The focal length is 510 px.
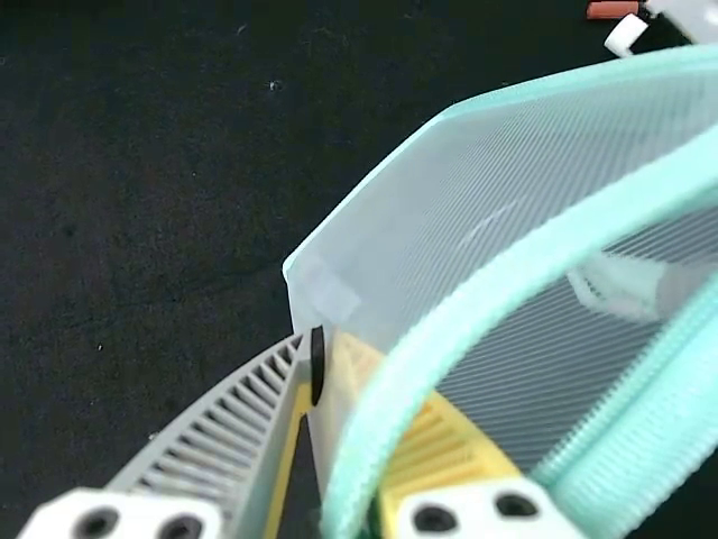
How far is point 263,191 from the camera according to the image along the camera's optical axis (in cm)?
25.0

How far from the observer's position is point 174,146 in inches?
10.02

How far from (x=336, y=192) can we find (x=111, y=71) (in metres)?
0.131

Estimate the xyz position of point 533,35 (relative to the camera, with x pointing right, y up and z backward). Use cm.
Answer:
(8.9, 10.8, -24.5)

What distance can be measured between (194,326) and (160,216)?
0.057 metres

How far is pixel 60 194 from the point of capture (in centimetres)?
25.7

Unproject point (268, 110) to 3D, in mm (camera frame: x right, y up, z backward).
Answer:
(-39, 75, -252)

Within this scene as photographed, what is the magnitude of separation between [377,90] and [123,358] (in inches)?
7.06

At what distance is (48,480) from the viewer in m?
0.248

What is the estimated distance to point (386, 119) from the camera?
0.247 m

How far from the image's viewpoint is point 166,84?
0.257 m

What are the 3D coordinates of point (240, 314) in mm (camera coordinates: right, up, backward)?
(-51, -25, -246)

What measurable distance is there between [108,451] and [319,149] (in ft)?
0.583

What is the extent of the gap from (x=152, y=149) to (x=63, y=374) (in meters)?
0.118

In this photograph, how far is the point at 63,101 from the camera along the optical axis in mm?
260

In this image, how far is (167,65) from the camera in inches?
10.14

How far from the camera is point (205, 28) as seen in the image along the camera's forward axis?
0.845ft

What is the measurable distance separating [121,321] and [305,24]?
0.172 meters
